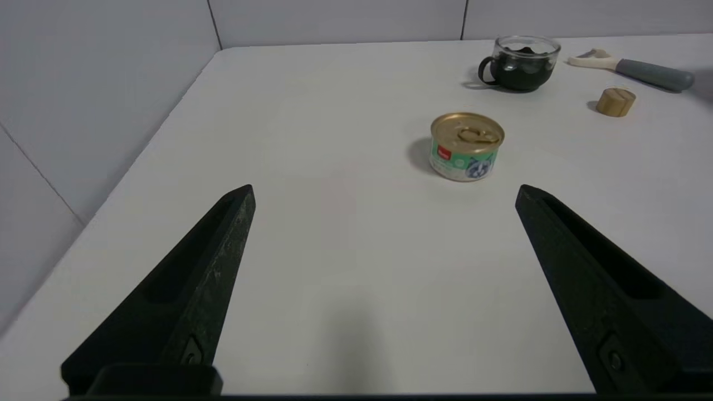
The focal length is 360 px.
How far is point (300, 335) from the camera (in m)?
0.24
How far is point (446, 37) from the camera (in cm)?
60.7
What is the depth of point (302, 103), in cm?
45.6
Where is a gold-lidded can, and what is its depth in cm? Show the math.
Position in the image: (469, 135)
Edges: (465, 181), (468, 112)
Apparent span = √((468 - 465)² + (181 - 112)²) = 69 px
True span ≈ 6.9 cm
Distance = focal length · true span / apparent span = 360 · 6.9 / 69 = 36.0 cm
